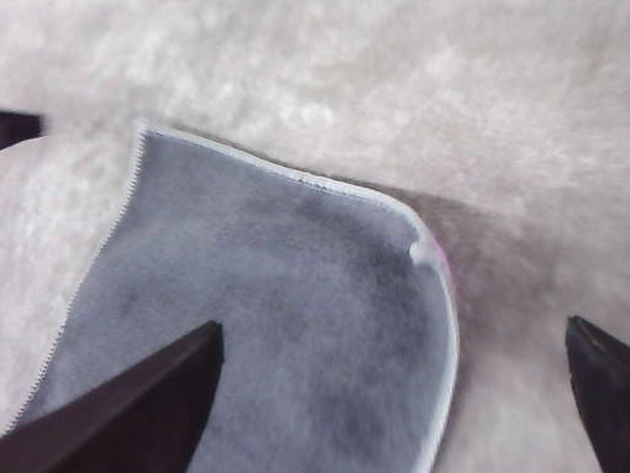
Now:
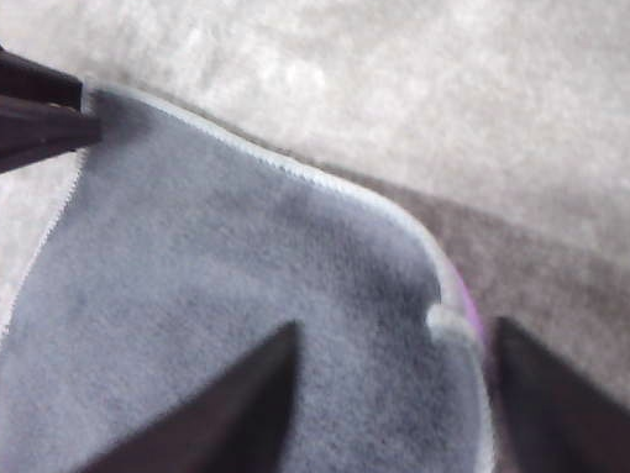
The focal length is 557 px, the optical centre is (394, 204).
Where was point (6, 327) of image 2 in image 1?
[62, 328]
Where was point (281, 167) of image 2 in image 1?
[299, 179]
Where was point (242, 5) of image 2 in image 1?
[266, 64]
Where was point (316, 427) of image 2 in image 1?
[332, 362]
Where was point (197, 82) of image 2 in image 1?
[229, 122]
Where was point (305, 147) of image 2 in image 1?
[318, 165]
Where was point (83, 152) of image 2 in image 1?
[133, 182]
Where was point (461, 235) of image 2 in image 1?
[435, 216]
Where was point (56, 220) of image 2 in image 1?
[107, 237]
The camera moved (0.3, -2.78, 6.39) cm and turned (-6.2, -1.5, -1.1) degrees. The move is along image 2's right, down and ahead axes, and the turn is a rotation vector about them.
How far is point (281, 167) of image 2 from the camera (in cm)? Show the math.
In image 1: (299, 179)
Lens distortion: small
With the camera's turn undone = (299, 179) rotated by (6.2, 1.5, 1.1) degrees = (314, 117)
Parallax in y = 117 − 167 = -50 px
Pixels from centre = 117 − 204 = -87 px
Depth = (focal length × move down − pixels from centre × move ahead) / parallax = (557 × (-2.78) − (-87) × 6.39) / (-50) = (-1548.46 − (-555.93)) / (-50) = -992.53 / (-50) = 19.9 cm
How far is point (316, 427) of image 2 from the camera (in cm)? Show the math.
In image 1: (332, 362)
Lens distortion: small
With the camera's turn undone = (332, 362) rotated by (6.2, 1.5, 1.1) degrees = (346, 297)
Parallax in y = 297 − 427 = -130 px
Pixels from centre = 297 − 204 = 93 px
Depth = (focal length × move down − pixels from centre × move ahead) / parallax = (557 × (-2.78) − 93 × 6.39) / (-130) = (-1548.46 − 594.27) / (-130) = -2142.73 / (-130) = 16.5 cm
